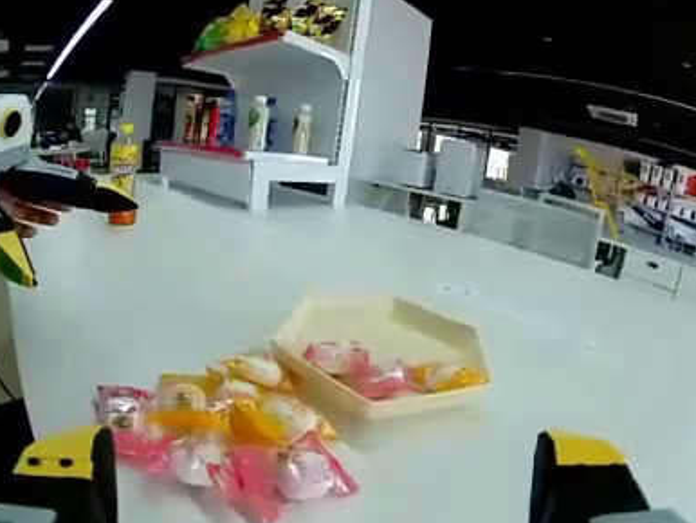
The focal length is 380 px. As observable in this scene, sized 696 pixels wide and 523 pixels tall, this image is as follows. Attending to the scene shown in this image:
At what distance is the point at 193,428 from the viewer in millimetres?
223

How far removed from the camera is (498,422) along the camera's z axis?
295 mm

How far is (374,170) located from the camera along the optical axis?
10.508 ft

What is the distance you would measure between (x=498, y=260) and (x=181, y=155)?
113.0 centimetres

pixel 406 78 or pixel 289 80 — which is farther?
pixel 406 78

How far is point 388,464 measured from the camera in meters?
0.240

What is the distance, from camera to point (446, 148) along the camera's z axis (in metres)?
2.564

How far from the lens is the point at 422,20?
128.42 inches

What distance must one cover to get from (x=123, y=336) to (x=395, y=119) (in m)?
3.306

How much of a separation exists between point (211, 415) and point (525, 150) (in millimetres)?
6608

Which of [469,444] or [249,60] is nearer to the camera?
[469,444]

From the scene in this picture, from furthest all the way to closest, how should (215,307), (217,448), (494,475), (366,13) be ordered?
1. (366,13)
2. (215,307)
3. (494,475)
4. (217,448)

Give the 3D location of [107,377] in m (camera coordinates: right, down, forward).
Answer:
(-0.202, 0.101, 0.265)

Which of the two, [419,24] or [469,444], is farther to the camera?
[419,24]

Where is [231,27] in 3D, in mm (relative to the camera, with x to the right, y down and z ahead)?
(-410, -850, 1146)

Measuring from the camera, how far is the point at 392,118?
323.2cm

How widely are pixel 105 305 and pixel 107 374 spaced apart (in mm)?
144

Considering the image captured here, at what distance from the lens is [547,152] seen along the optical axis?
5687mm

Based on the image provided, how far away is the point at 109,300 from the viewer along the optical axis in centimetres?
39.6

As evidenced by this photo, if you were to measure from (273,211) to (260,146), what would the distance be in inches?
8.72

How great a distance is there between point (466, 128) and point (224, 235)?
19.246ft

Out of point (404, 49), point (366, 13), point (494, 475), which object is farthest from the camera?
point (404, 49)

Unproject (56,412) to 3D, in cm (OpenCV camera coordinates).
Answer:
(-21.6, 11.6, 20.7)
